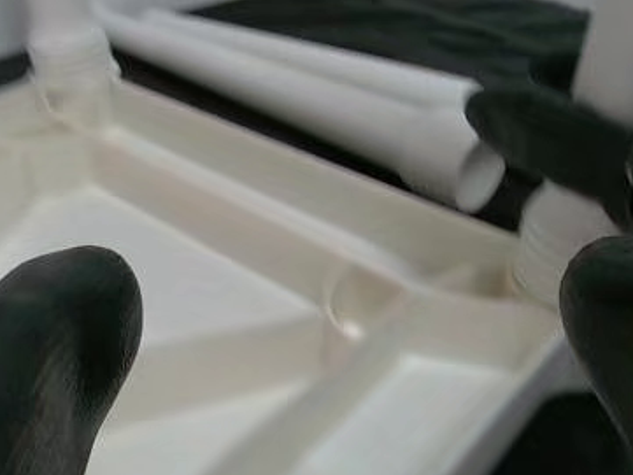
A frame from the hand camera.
Query: Please tell me the depth of the surface at (197, 114) as seen from the camera. Answer in a sentence.
Result: The surface at (197, 114) sits 37.7 cm from the camera.
Query: Work out how far the surface at (518, 281) is from the camera's viewpoint. Answer in a sentence.
Result: From where the picture was taken, the surface at (518, 281) is about 25.9 cm away.
Query: What's the depth to the surface at (425, 342)? Answer in a sentence.
Result: The camera is separated from the surface at (425, 342) by 26.2 cm.
Query: Nearer to camera: the surface at (256, 172), or the surface at (272, 90)? Answer in a sentence.
Result: Of the two, the surface at (256, 172) and the surface at (272, 90), the one nearest the camera is the surface at (256, 172).
Query: Estimate depth: the surface at (142, 197). Answer in a sentence.
Result: The surface at (142, 197) lies at roughly 38.1 cm from the camera.
